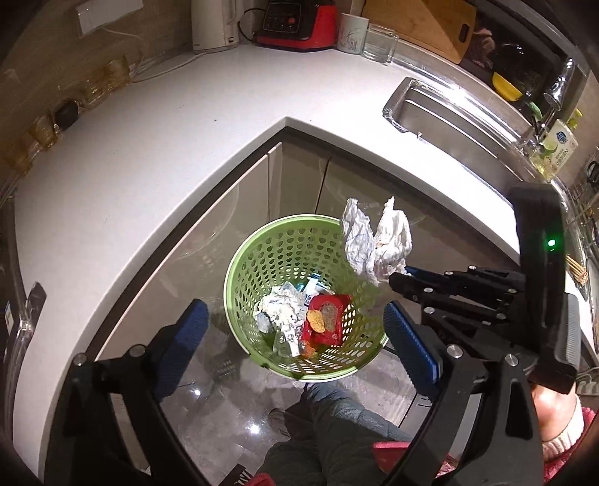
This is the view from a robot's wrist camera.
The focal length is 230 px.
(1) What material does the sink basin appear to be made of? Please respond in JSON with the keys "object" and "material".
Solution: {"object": "sink basin", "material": "metal"}
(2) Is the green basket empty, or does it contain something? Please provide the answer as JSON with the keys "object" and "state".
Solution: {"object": "green basket", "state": "contains something"}
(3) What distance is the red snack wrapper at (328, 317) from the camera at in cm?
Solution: 48.7
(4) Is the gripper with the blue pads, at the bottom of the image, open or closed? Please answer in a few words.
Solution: The gripper is open.
